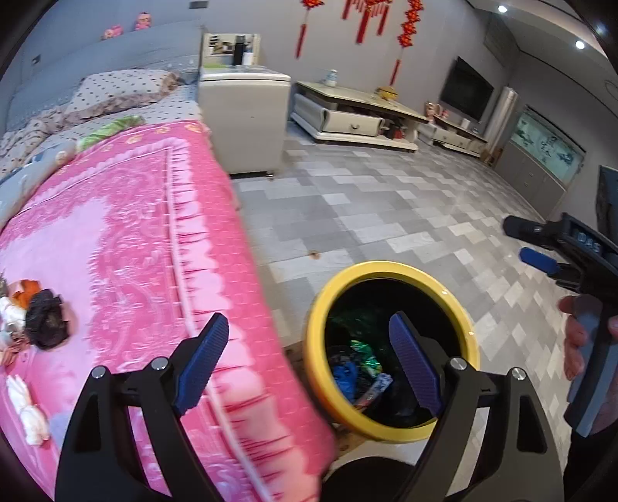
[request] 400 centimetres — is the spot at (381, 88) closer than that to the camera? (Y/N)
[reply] Y.
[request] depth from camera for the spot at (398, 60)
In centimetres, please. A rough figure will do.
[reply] 201 centimetres.
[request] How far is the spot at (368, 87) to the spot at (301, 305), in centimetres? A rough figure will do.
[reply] 260 centimetres.
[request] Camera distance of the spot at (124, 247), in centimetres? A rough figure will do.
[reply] 23 centimetres.
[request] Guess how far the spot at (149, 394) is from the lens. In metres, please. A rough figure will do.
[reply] 0.05 metres.
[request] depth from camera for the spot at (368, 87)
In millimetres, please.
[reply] 2215 millimetres.
